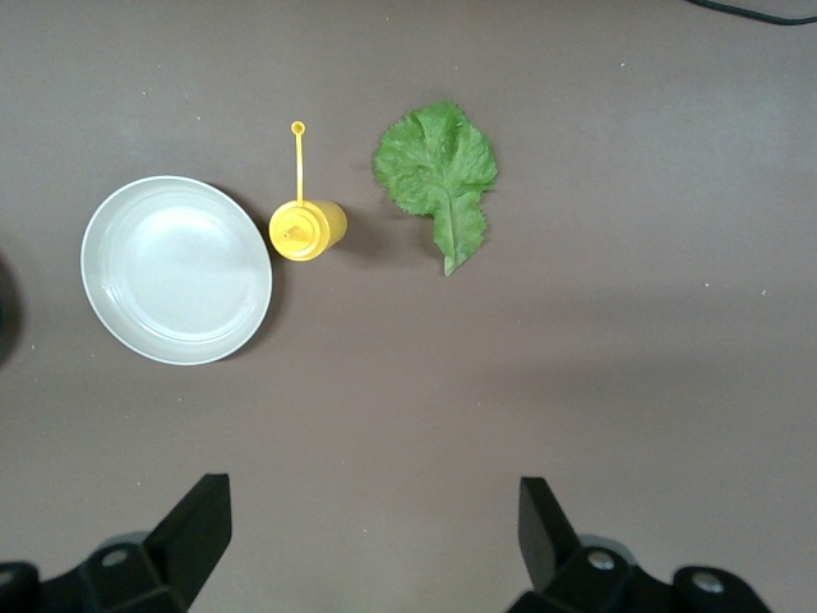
### Which way is the plate at (176,268) from the fingertips, left or right, and how far?
9.4 inches to the left, approximately.

### Looking through the wrist camera, do I go up or down to face the plate at (176,268) head-on?
Should be up.

### The leaf at (435,165) — how much sideways and how much up or down to line up?
The move is 1.5 inches to the right and 6.5 inches up.

### Tell me whether the jaws would still fall short of the plate at (176,268) once pushed 6 inches along their axis. (Y/N)
Y

